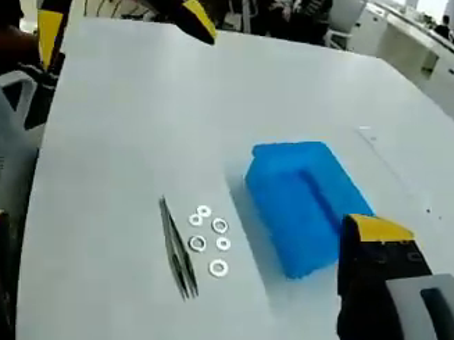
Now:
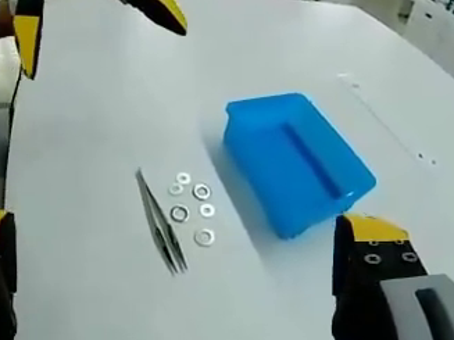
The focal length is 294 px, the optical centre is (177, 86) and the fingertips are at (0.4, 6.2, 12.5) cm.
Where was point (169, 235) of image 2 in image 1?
[186, 262]
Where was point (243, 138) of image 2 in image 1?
[264, 179]
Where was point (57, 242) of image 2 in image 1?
[76, 257]
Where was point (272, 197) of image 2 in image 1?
[285, 238]
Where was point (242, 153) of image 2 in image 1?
[261, 193]
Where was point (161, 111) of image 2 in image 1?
[188, 145]
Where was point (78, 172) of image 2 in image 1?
[103, 193]
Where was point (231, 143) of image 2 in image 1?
[252, 183]
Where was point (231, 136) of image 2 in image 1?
[252, 177]
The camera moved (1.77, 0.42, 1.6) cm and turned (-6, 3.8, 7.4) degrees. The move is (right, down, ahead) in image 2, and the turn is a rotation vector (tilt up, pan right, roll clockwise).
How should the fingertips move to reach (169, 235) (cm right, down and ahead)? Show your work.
Match in image 1: (186, 262)
Lens distortion: too large to triangulate
Depth ≈ 24.8 cm
Right of the camera ≈ -0.7 cm
Down from the camera ≈ 13.9 cm
Offset = (right, down, depth) - fingertips = (-0.7, 13.9, 24.8) - (0.4, 6.2, 12.5) = (-1.1, 7.7, 12.3) cm
If I closed now, would that point be between the fingertips? no
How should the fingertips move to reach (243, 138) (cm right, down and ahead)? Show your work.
Match in image 1: (264, 179)
Lens distortion: small
Corrected for the turn = (264, 179) rotated by (6, -3.8, -7.4) degrees = (250, 135)
Parallax in x = 250 - 243 = 7 px, too small to triangulate
Depth ≈ 30.7 cm
Right of the camera ≈ 7.1 cm
Down from the camera ≈ 5.6 cm
Offset = (right, down, depth) - fingertips = (7.1, 5.6, 30.7) - (0.4, 6.2, 12.5) = (6.7, -0.6, 18.2) cm
If I closed now, would that point be between the fingertips? no
